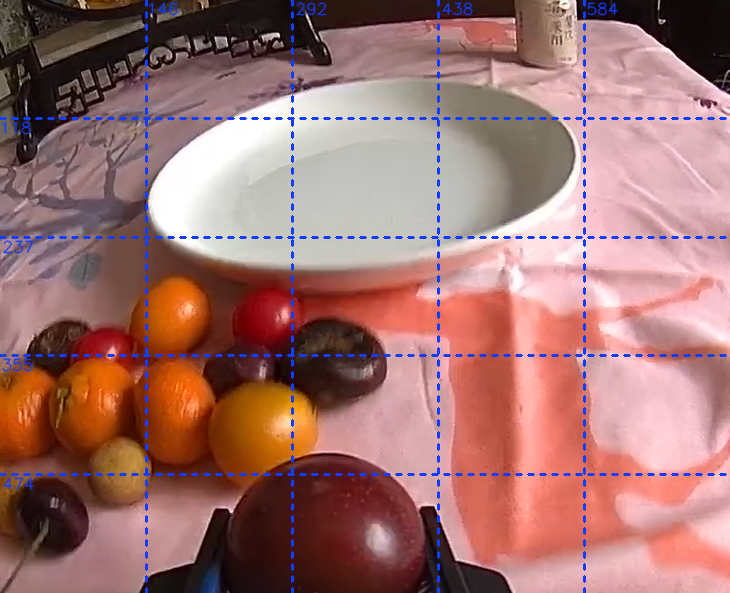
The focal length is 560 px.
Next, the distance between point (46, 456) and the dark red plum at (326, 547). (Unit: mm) around 183mm
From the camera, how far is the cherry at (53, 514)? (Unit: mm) around 164mm
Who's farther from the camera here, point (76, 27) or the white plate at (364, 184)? point (76, 27)
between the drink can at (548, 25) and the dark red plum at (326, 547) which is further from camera the drink can
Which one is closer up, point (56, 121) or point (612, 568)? point (612, 568)
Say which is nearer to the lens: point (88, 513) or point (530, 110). point (88, 513)
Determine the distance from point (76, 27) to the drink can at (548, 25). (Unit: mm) around 1366mm
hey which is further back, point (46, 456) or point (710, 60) point (710, 60)
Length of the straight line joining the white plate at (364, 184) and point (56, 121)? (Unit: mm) around 510mm
